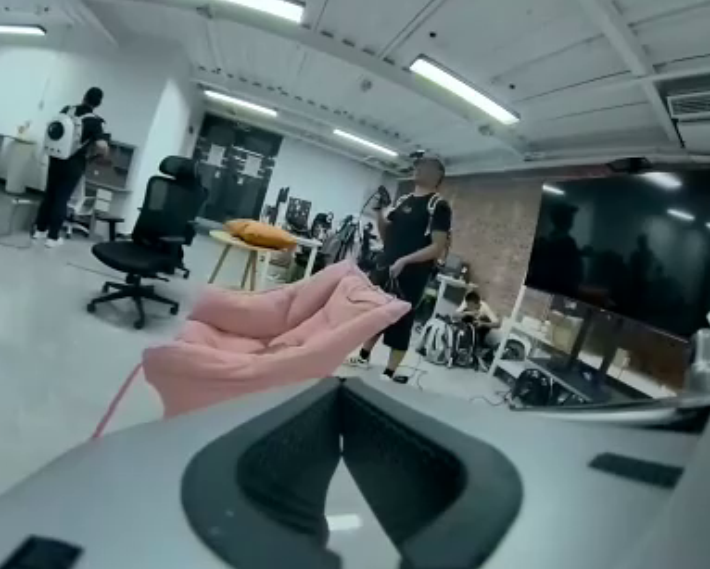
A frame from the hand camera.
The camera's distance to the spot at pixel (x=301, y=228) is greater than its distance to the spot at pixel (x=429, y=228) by 1.30 metres.
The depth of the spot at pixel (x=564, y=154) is 2.96 metres.
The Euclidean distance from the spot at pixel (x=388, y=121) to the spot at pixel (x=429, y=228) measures 3.41 metres.
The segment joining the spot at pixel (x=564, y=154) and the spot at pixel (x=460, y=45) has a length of 2.07 metres.
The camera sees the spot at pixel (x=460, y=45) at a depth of 1.97 metres.
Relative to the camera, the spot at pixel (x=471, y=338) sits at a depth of 2.87 metres.
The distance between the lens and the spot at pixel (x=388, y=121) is 4.22 metres.
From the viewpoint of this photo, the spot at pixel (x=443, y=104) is 2.85 metres away.
